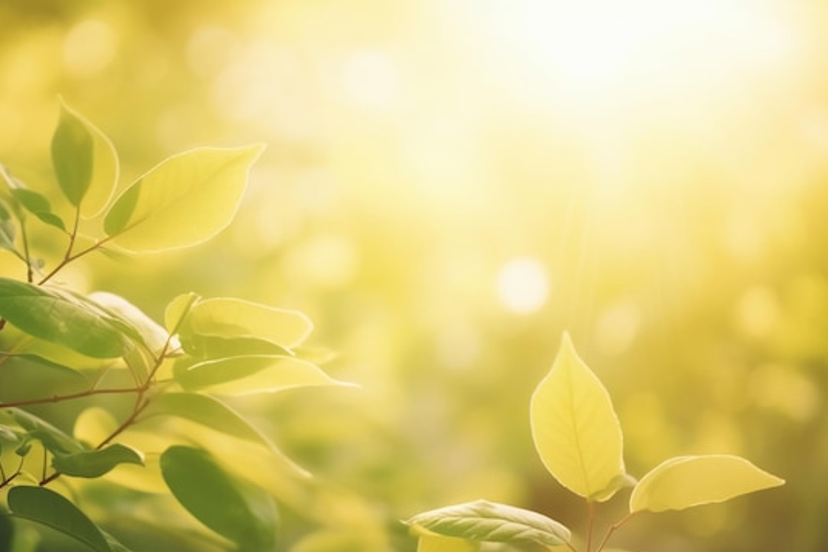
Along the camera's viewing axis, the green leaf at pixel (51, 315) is 38.0 cm out.
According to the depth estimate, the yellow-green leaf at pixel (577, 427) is 40.4 cm from the camera.
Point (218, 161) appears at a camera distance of 41.5 cm.
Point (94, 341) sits 38.2 cm from the camera.
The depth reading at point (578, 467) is 40.9 cm.
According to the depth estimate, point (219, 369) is 40.8 cm from the camera.
